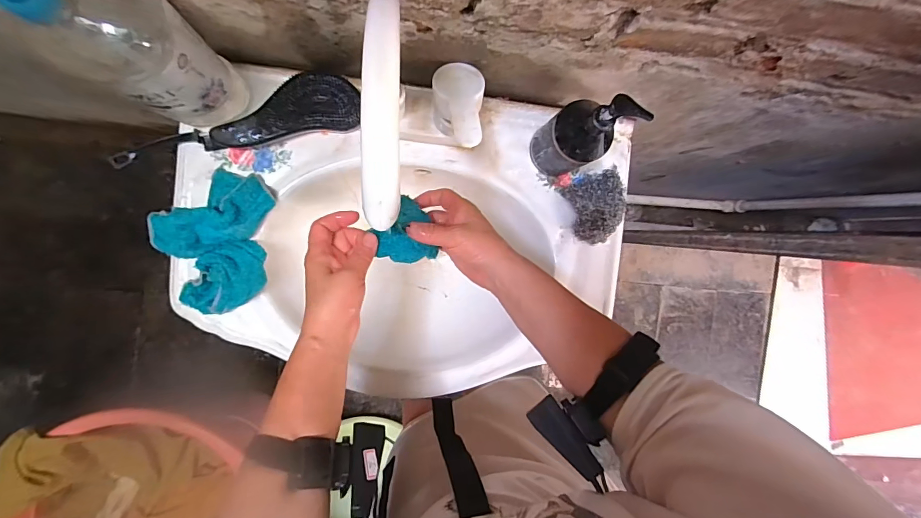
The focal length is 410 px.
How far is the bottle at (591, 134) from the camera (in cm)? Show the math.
Endpoints: (536, 167), (631, 97)
Actual span: about 13.4 cm
Apparent span = sqrt((631 - 536)^2 + (167 - 97)^2) = 118 px
Depth = focal length * actual span / apparent span = 410 * 13.4 / 118 = 46.6 cm
